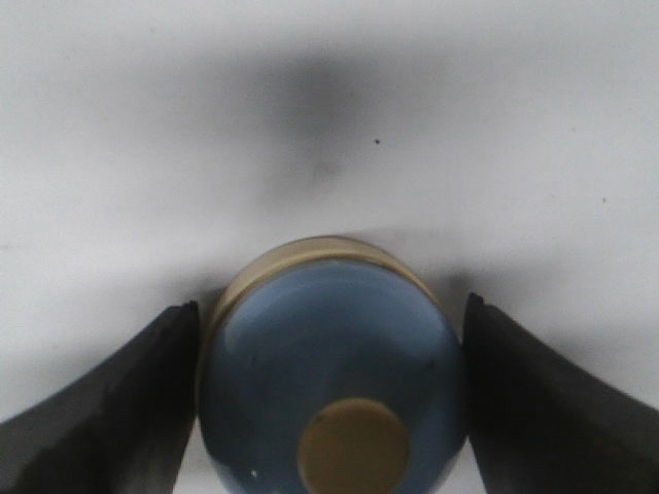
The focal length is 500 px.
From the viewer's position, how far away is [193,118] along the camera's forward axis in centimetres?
12.3

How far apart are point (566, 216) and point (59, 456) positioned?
12.5 centimetres

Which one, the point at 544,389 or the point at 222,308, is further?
the point at 222,308

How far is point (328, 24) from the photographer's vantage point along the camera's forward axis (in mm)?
124

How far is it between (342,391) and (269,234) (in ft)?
0.170

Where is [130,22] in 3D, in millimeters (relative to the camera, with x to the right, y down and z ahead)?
(-47, -47, 120)

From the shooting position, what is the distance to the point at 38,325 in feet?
0.411

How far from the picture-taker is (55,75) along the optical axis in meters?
0.119

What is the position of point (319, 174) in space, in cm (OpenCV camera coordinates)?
(-0.3, -1.3, 12.8)

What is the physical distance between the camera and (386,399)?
0.089 m

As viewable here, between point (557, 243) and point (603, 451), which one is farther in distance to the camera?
point (557, 243)

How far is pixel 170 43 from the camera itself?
121 millimetres

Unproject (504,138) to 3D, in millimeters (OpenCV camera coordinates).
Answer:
(45, -22, 132)

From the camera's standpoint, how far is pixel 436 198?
0.432 feet

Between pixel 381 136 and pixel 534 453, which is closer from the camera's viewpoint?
pixel 534 453

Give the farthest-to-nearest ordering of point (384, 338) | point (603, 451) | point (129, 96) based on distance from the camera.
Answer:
point (129, 96) > point (384, 338) > point (603, 451)

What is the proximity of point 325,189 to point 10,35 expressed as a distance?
0.081 meters

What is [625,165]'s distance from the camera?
0.444 ft

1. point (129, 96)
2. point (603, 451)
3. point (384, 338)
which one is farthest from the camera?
point (129, 96)

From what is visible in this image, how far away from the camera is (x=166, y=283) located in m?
0.127

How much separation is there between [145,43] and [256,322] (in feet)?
0.240

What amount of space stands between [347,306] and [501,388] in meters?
0.033

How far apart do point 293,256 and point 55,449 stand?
0.058m
